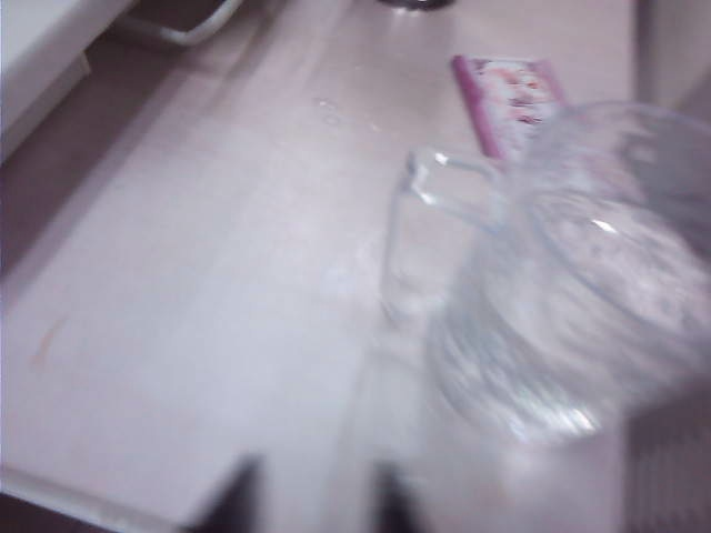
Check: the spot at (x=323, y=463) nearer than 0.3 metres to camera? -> Yep
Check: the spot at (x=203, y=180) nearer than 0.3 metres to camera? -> Yep
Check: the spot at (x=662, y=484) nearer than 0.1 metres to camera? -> Nope
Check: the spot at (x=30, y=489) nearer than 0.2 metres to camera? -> Yep
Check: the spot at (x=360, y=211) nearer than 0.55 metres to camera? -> Yep
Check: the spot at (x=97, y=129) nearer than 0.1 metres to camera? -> Nope
